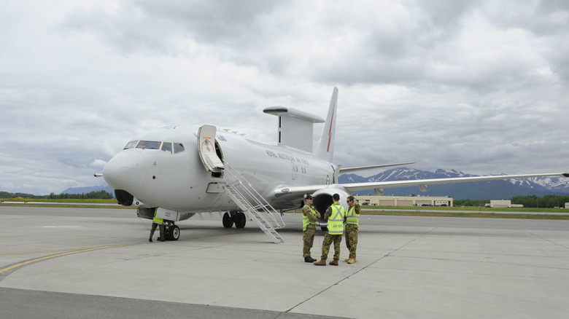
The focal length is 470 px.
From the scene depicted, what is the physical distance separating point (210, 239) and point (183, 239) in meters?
0.99

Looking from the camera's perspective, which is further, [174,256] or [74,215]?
[74,215]

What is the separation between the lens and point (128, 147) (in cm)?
1566

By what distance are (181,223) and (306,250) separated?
56.7ft

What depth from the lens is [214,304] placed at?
654 cm

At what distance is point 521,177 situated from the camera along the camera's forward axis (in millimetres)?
21906

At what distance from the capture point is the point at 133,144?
618 inches

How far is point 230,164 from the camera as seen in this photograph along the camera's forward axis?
59.6ft

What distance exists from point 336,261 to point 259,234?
9687 millimetres

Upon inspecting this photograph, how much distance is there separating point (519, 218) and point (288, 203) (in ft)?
98.2

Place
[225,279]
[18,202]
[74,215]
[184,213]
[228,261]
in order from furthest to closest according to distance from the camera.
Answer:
[18,202] → [74,215] → [184,213] → [228,261] → [225,279]

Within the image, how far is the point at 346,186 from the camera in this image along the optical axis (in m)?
22.1

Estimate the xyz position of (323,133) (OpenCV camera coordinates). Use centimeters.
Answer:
(276, -183, 3328)

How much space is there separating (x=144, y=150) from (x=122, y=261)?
17.4 ft

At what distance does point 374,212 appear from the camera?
55750 mm

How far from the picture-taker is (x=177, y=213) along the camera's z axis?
54.3 ft

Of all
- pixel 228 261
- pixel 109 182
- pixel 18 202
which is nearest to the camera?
pixel 228 261

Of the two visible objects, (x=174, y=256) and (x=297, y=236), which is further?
(x=297, y=236)

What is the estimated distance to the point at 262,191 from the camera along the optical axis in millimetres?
20984

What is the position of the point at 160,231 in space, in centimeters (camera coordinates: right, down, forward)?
(-421, 247, 1602)

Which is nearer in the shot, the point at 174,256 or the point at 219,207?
the point at 174,256

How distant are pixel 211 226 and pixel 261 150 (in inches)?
259

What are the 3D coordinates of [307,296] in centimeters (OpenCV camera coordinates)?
(35, 211, 722)
